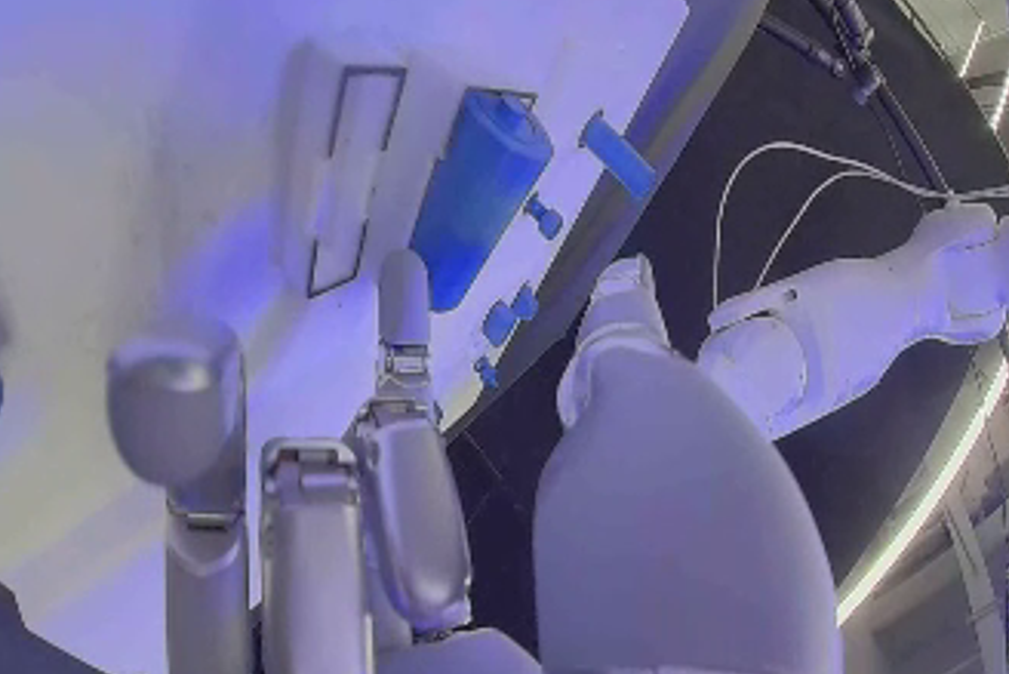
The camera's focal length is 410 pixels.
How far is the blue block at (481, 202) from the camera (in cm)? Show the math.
Real span ≈ 2.7 cm
Edges: (431, 181), (516, 217)
Span in pixels = √((516 - 431)² + (217 - 181)²) = 92 px
Distance from the camera = focal length × real span / span in pixels = 410 × 2.7 / 92 = 12.0 cm
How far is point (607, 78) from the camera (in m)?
0.19
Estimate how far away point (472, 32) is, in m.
0.10
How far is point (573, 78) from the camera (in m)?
0.17
